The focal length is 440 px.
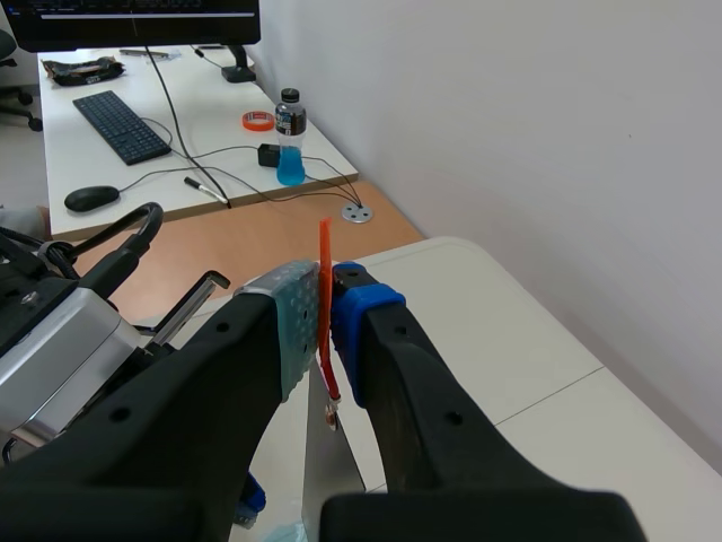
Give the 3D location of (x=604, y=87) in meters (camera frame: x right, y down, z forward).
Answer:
(0.299, -0.229, 0.552)

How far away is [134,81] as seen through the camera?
4.510 feet

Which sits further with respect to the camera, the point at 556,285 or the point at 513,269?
the point at 513,269

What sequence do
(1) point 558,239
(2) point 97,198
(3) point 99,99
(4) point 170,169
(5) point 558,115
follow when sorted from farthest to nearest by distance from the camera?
(3) point 99,99, (4) point 170,169, (2) point 97,198, (1) point 558,239, (5) point 558,115

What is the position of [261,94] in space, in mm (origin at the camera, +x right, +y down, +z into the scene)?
(-343, -560, 1412)

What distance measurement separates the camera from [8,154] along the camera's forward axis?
7.264ft

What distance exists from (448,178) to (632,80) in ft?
1.25

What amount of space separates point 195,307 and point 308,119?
1.21m

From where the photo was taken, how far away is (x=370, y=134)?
1.06 m

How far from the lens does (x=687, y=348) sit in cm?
54.9

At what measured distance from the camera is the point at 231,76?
1449 mm

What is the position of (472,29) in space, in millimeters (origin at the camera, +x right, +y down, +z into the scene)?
(169, -386, 708)

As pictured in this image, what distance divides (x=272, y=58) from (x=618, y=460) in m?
1.48

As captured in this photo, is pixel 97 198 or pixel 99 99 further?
pixel 99 99

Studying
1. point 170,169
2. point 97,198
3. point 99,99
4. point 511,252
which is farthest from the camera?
point 99,99

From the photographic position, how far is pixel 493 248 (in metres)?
0.81

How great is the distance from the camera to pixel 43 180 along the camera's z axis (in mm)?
2090

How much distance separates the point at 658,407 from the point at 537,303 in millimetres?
243

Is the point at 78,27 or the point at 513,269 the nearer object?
the point at 513,269

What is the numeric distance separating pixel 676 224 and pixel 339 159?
813 millimetres

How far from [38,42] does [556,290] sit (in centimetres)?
131.1

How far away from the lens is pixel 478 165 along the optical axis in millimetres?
784

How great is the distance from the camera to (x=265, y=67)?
1.54 metres
